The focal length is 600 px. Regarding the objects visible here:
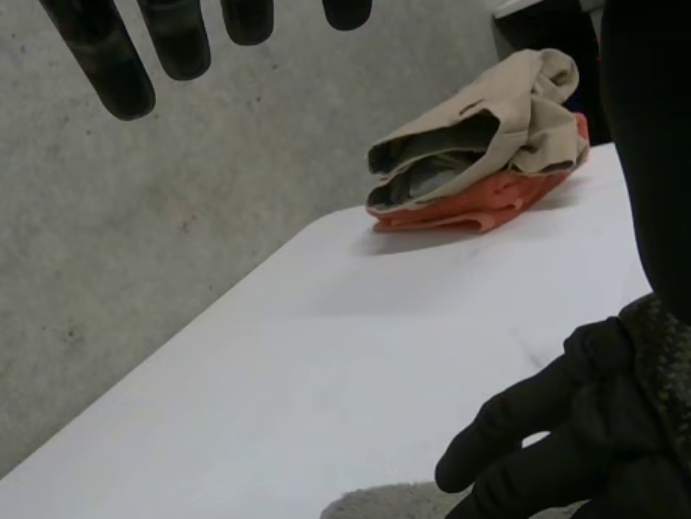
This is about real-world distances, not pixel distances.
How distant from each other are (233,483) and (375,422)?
0.104m

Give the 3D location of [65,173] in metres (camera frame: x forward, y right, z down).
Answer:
(0.677, -0.317, -0.098)

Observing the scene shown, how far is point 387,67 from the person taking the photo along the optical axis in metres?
1.207

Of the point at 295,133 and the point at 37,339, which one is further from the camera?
the point at 295,133

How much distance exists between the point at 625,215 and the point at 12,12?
2.182 feet

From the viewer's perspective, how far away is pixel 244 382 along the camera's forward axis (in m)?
0.534

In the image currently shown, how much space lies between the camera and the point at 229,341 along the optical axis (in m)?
0.644

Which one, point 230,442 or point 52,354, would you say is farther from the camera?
point 52,354

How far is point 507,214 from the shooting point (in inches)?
23.36

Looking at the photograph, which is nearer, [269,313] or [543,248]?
[543,248]

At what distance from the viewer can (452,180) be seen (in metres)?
0.570

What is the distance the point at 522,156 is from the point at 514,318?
21.2 cm

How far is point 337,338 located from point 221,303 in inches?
11.82

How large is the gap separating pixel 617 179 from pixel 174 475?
1.579ft

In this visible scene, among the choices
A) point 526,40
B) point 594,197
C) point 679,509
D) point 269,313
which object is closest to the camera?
point 679,509

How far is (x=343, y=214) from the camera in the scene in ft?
3.007

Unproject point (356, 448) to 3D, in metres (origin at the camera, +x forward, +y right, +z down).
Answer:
(0.377, 0.007, 0.120)

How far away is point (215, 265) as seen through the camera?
81.9 centimetres

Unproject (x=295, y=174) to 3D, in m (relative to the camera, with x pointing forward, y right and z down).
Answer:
(0.962, -0.080, -0.137)

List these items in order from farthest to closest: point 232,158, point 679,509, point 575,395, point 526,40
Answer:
point 526,40, point 232,158, point 575,395, point 679,509

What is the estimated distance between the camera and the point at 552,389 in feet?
0.573

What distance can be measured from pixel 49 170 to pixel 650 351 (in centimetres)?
66.5

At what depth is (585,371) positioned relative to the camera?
16.6 cm
